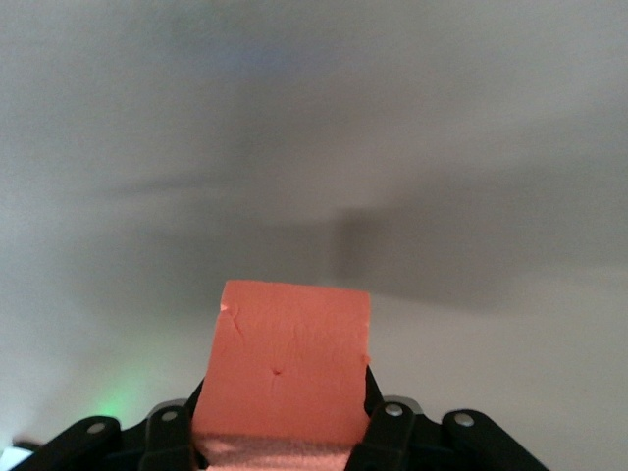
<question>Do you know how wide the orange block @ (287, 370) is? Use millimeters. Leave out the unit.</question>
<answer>56</answer>
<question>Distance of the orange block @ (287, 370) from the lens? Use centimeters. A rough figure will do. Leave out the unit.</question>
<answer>14</answer>
